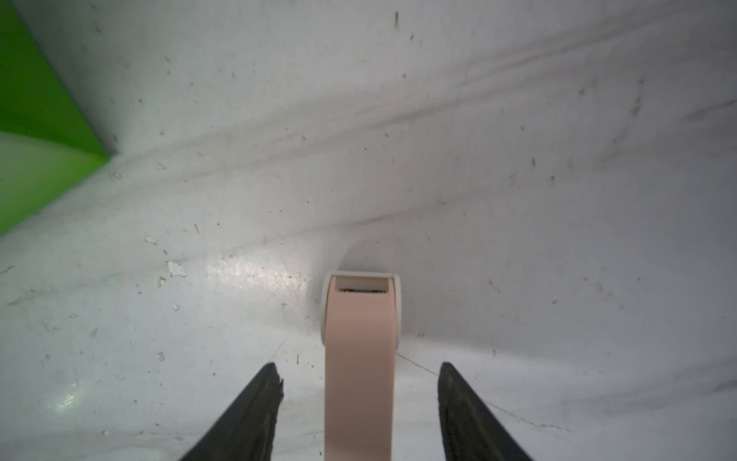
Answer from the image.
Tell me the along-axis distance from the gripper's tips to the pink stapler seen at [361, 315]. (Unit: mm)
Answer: 5 millimeters.
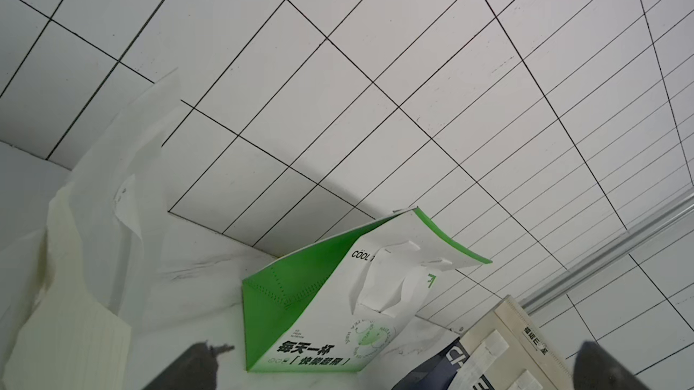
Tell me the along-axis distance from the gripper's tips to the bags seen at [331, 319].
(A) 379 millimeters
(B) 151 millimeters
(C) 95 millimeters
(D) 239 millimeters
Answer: D
